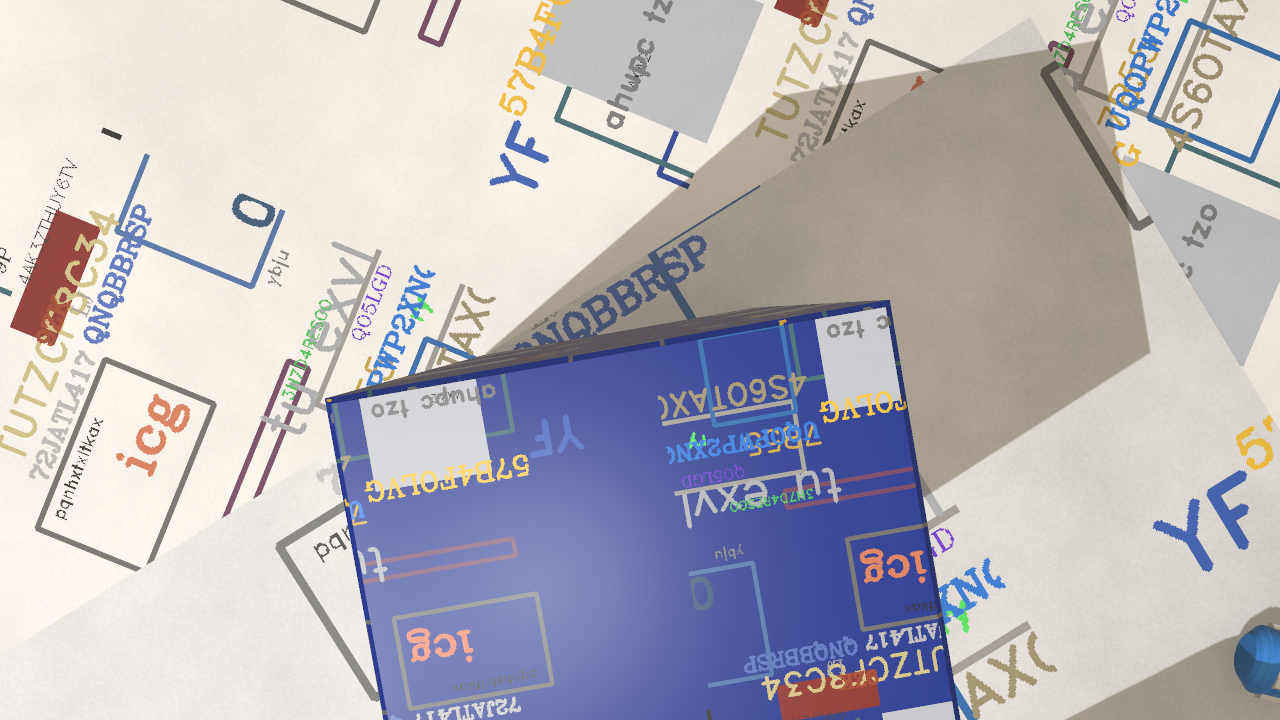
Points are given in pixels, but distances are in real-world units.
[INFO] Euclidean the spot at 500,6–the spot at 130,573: 17.5 centimetres.
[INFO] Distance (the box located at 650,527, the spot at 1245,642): 24.4 centimetres.
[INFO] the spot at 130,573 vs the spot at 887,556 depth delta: 18.8 centimetres.
